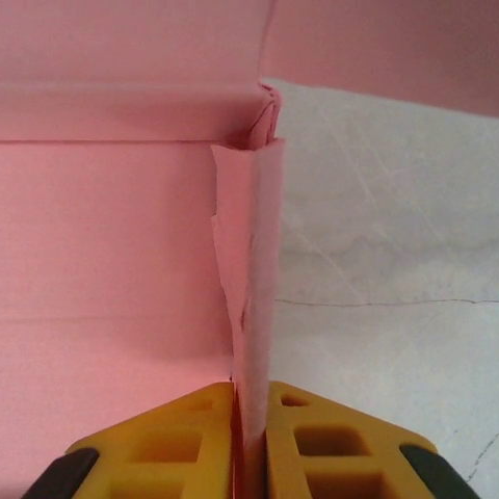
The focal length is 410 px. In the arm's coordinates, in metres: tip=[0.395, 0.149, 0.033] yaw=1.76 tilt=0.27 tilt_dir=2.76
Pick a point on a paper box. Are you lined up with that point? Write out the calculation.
Paper box: at (98, 151)
Going straight down, the gripper lands at: (247, 404)
Gap right in the picture ≈ -0.031 m
Gap up in the picture ≈ 0.057 m
Picture right, in the arm's axes = (cos(yaw), sin(yaw)) = (cos(1.76), sin(1.76)) = (-0.188, 0.982)
Picture up, in the arm's axes = (-sin(yaw), cos(yaw)) = (-0.982, -0.188)
Move = gap right × picture right + gap up × picture up = -0.031 × (-0.188, 0.982) + 0.057 × (-0.982, -0.188) = (-0.050, -0.041) m
Target = tip + move = (0.395, 0.149) + (-0.050, -0.041) = (0.345, 0.108) m
Distance to move = √((-0.050)² + (-0.041)²) = 0.065 m
Lined up (within 0.02 m)? 0.065 ≥ 0.02, so no
